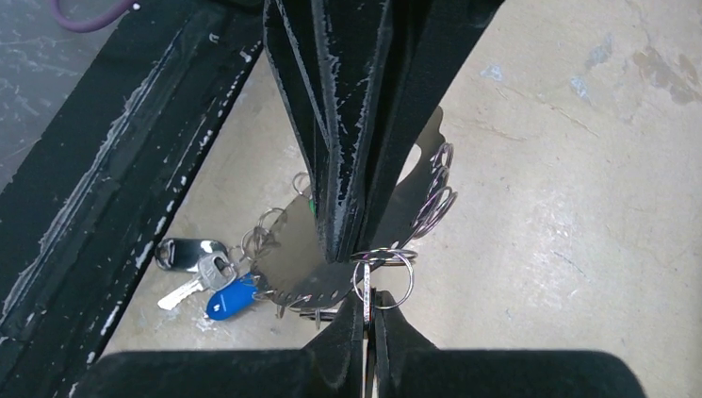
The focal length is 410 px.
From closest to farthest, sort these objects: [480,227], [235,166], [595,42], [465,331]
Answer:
[465,331] < [480,227] < [235,166] < [595,42]

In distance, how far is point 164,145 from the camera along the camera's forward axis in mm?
307

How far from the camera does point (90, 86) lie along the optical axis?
0.320m

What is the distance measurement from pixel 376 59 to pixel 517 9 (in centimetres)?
31.7

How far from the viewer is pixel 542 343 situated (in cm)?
25.6

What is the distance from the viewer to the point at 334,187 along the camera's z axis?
109 millimetres

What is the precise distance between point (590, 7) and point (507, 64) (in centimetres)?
10.0

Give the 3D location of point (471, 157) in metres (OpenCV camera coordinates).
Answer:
(0.090, -0.030, 0.301)

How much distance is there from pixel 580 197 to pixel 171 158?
0.299 meters

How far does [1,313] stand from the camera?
266 mm

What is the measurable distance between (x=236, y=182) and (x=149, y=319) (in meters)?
0.106

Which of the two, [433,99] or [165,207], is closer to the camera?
[433,99]

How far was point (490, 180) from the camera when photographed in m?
0.294

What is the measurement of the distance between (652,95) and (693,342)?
189 millimetres

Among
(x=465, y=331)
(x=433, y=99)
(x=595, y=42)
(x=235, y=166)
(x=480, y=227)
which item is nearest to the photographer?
(x=433, y=99)

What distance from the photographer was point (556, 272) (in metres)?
0.271

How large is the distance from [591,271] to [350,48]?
26.0cm

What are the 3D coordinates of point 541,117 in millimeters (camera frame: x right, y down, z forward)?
(148, -63, 310)

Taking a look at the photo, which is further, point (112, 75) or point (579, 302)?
point (112, 75)

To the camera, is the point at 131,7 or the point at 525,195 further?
the point at 131,7

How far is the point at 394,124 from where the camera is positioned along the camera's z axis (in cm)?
10.0

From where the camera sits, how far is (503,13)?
0.343 m

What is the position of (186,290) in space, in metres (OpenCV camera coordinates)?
(-0.109, 0.061, 0.275)
